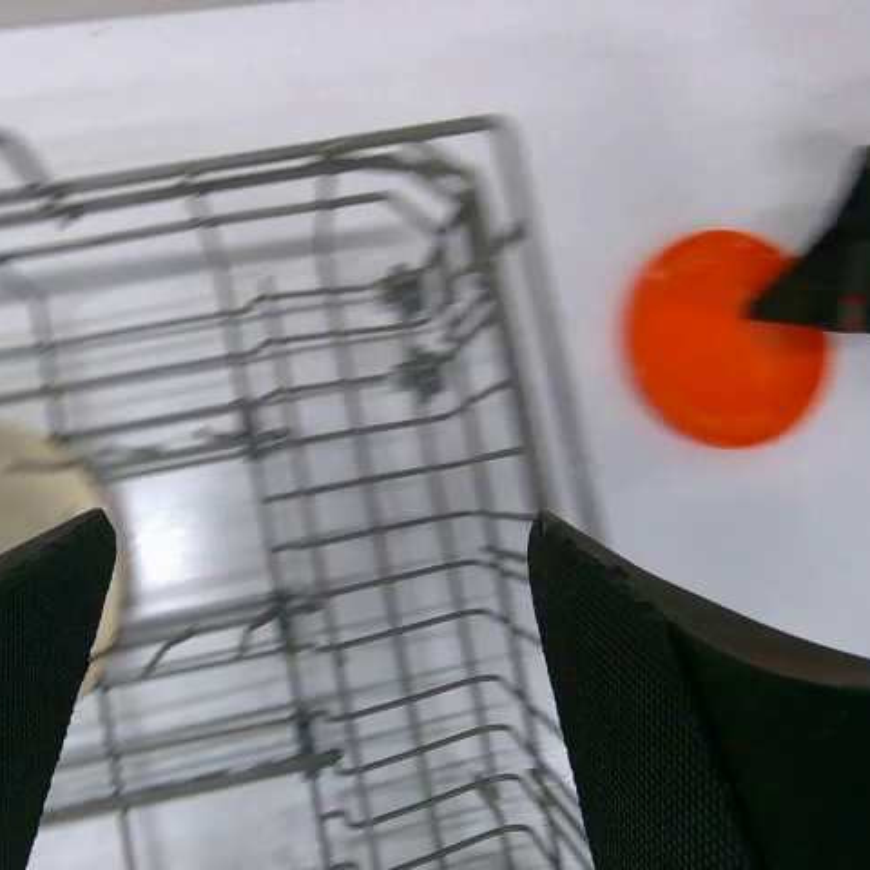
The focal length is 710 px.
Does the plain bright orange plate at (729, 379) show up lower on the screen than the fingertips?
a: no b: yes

a

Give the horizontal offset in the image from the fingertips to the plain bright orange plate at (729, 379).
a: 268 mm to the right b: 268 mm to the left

a

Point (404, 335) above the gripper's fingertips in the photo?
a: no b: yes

b

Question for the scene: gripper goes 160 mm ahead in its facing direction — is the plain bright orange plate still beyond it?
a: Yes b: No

a

